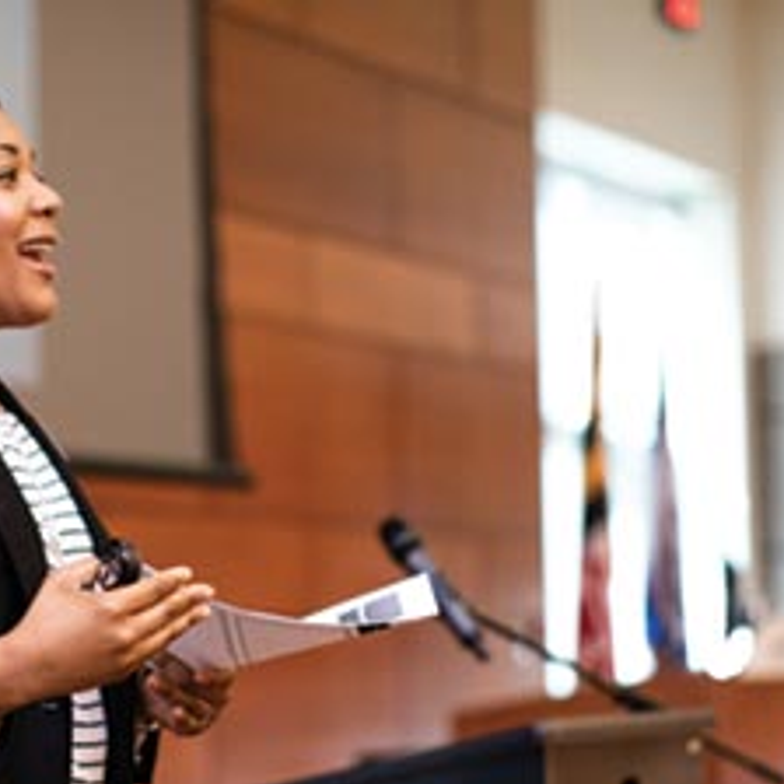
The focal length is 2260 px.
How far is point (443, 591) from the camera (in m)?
3.47
